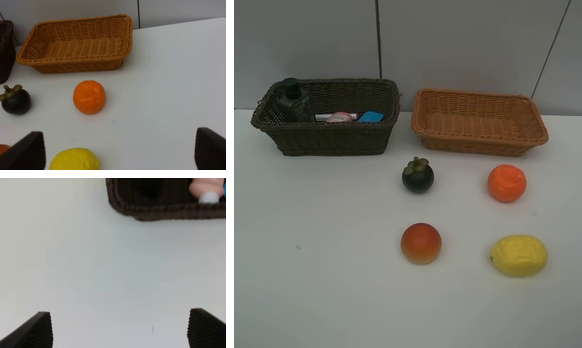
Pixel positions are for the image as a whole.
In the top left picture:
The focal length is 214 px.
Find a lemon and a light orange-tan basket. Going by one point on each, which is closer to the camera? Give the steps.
Lemon: pixel (74, 159), depth: about 34.5 cm
Light orange-tan basket: pixel (76, 46), depth: about 65.2 cm
Compare the depths: 34.5 < 65.2
Answer: lemon
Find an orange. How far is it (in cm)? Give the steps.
Pixel: (89, 97)
Edges: (89, 80), (89, 114)
Size in pixels = 114 - 80 = 34 px
Real size: about 7.4 cm
Distance from the camera = focal length * real size / size in pixels = 214 * 7.4 / 34 = 46.6 cm
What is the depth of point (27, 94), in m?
0.480
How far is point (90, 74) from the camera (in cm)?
56.0
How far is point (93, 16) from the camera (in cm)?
67.1
